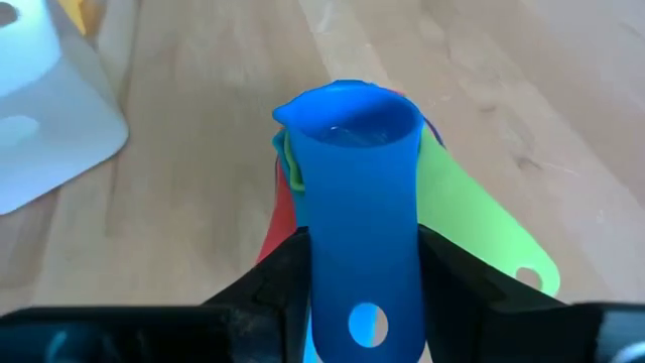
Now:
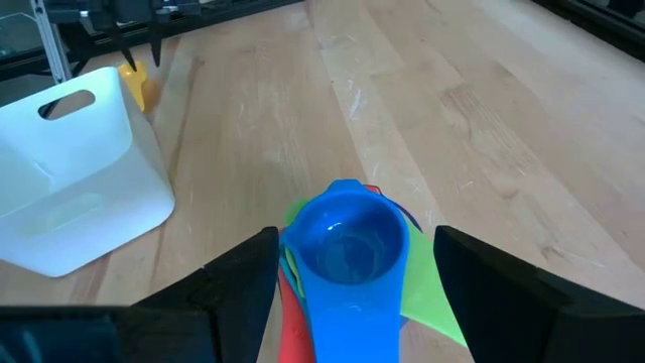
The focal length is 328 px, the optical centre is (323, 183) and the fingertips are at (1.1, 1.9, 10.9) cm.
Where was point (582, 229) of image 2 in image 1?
[558, 139]
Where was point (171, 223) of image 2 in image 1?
[125, 154]
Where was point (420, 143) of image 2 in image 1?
[395, 57]
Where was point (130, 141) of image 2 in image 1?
[58, 51]
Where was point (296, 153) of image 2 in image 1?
[261, 74]
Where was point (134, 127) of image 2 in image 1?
[66, 41]
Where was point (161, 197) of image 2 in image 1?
[113, 124]
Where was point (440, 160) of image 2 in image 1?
[416, 75]
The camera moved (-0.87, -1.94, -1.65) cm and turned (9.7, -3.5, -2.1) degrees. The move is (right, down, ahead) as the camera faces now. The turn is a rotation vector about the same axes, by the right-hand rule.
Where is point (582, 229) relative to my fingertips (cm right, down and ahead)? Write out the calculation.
In image 1: (558, 139)
Lens distortion: small
Corrected for the turn = (558, 139) rotated by (-9.7, 3.5, 2.1) degrees = (589, 203)
Shift in y = 203 - 229 = -26 px
Pixels from centre = 203 - 183 = 20 px
Depth = (focal length * move down - pixels from centre * move ahead) / shift = (328 * (-1.94) - 20 * (-1.65)) / (-26) = (-636.32 - (-33)) / (-26) = -603.32 / (-26) = 23.2 cm
Right of the camera ~ 18.6 cm
Down from the camera ~ 3.3 cm
Offset = (right, down, depth) - fingertips = (18.6, 3.3, 23.2) - (1.1, 1.9, 10.9) = (17.5, 1.4, 12.3) cm
Between the fingers? no
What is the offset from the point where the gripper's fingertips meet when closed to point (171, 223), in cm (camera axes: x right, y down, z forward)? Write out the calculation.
In image 1: (125, 154)
Lens distortion: small
Corrected for the turn = (125, 154) rotated by (-9.7, 3.5, 2.1) degrees = (152, 203)
Shift in y = 203 - 223 = -20 px
Pixels from centre = 203 - 183 = 20 px
Depth = (focal length * move down - pixels from centre * move ahead) / shift = (328 * (-1.94) - 20 * (-1.65)) / (-20) = (-636.32 - (-33)) / (-20) = -603.32 / (-20) = 30.2 cm
Right of the camera = (x - centre x) * depth / focal length = (171 - 323) * 30.2 / 328 = -14.0 cm
Down from the camera = (y - centre y) * depth / focal length = (223 - 183) * 30.2 / 328 = 3.7 cm
Offset = (right, down, depth) - fingertips = (-14.0, 3.7, 30.2) - (1.1, 1.9, 10.9) = (-15.1, 1.8, 19.3) cm
Between the fingers? no
